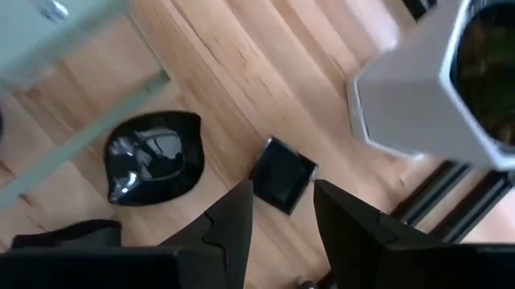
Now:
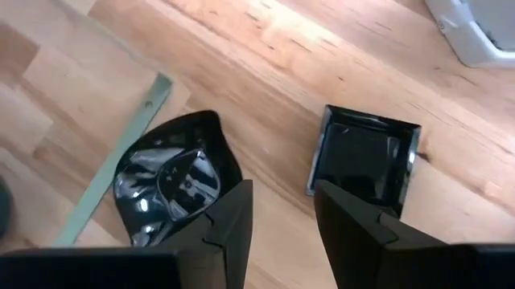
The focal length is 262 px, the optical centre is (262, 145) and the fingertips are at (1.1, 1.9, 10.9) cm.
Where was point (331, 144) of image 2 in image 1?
[265, 160]
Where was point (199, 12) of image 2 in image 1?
[205, 36]
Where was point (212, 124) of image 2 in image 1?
[195, 124]
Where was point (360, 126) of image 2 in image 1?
[285, 154]
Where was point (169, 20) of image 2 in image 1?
[180, 29]
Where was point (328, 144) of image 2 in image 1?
[264, 159]
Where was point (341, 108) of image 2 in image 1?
[278, 140]
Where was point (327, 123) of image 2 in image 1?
[267, 145]
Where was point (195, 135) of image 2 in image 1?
[181, 128]
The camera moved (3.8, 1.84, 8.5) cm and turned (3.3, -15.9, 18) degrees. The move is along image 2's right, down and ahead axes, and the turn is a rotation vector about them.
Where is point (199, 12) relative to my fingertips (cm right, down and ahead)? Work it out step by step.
Match in image 1: (205, 36)
Lens distortion: small
With the camera's turn undone = (205, 36) rotated by (-3.3, 15.9, -18) degrees = (251, 67)
Shift in y = 67 - 12 = 55 px
Pixels from centre = 67 - 145 = -78 px
Depth = (focal length · move down - pixels from centre · move ahead) / shift = (262 · 1.84 - (-78) · 8.5) / 55 = (482.08 - (-663)) / 55 = 1145.08 / 55 = 20.8 cm
Right of the camera ≈ -5.1 cm
Down from the camera ≈ -10.7 cm
From the fingertips = (right, down, depth) - fingertips = (-5.1, -10.7, 20.8) - (1.1, 1.9, 10.9) = (-6.2, -12.6, 9.9) cm
If I closed now, would that point be between the fingertips? no
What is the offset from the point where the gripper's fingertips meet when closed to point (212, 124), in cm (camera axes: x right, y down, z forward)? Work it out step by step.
Match in image 1: (195, 124)
Lens distortion: small
With the camera's turn undone = (195, 124) rotated by (-3.3, 15.9, -18) degrees = (267, 149)
Shift in x = 267 - 212 = 55 px
Pixels from centre = 267 - 262 = 5 px
Depth = (focal length · move right - pixels from centre · move ahead) / shift = (262 · 3.8 - 5 · 8.5) / 55 = (995.6 - 42.5) / 55 = 953.1 / 55 = 17.3 cm
Right of the camera = (x - centre x) · depth / focal length = (212 - 262) · 17.3 / 262 = -3.3 cm
Down from the camera = (y - centre y) · depth / focal length = (124 - 145) · 17.3 / 262 = -1.4 cm
From the fingertips = (right, down, depth) - fingertips = (-3.3, -1.4, 17.3) - (1.1, 1.9, 10.9) = (-4.4, -3.3, 6.4) cm
If I closed now, would that point be between the fingertips? no
